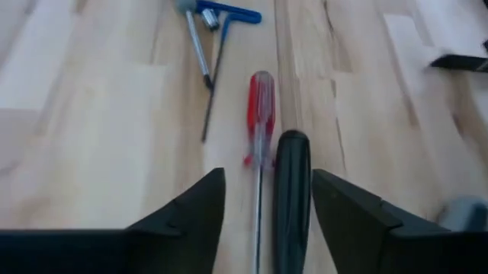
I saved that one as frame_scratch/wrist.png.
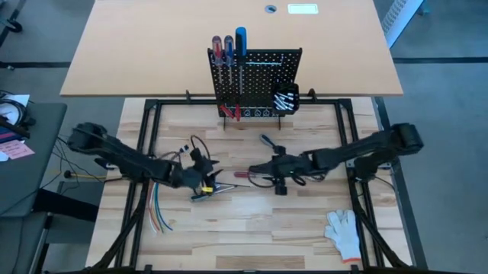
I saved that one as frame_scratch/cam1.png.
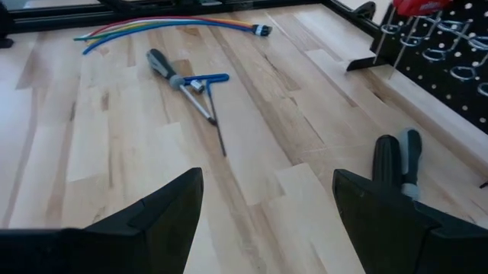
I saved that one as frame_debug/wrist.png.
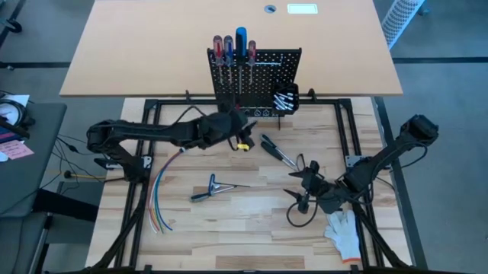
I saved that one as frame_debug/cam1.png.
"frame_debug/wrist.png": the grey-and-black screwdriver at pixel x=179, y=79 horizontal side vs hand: left
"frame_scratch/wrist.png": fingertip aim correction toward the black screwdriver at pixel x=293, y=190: right 2.3 cm and down 4.3 cm
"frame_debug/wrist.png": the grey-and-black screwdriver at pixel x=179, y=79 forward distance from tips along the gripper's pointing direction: 29.2 cm
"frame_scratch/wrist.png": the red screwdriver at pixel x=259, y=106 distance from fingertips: 11.3 cm
